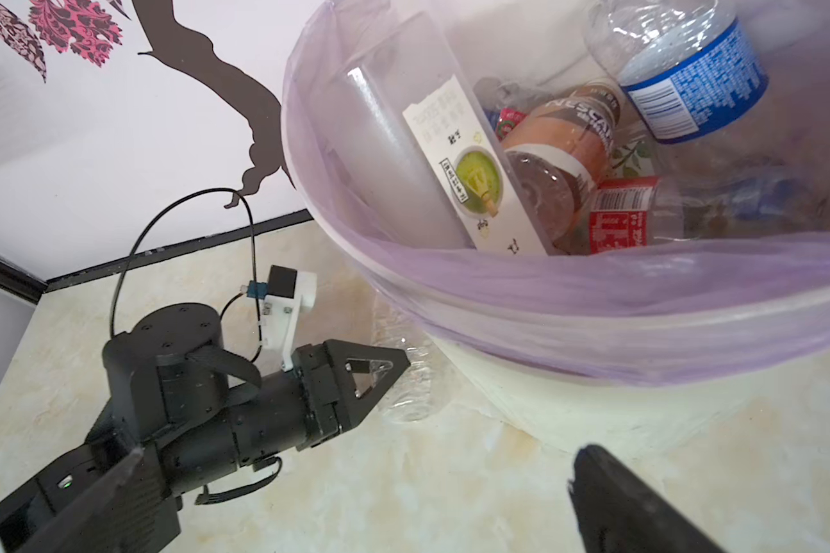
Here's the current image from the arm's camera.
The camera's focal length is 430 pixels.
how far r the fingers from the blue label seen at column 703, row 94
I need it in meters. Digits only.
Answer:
0.25
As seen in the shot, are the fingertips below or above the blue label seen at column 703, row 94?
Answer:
below
